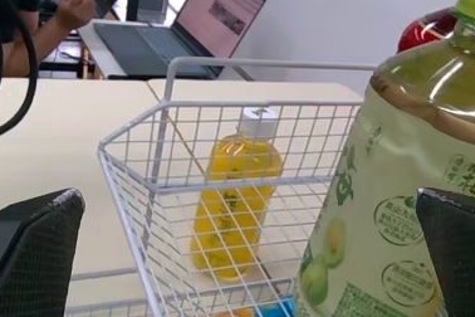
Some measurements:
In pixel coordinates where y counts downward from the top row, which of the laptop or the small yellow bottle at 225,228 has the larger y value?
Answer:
the small yellow bottle
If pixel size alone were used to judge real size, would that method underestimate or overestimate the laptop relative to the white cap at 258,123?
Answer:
underestimate
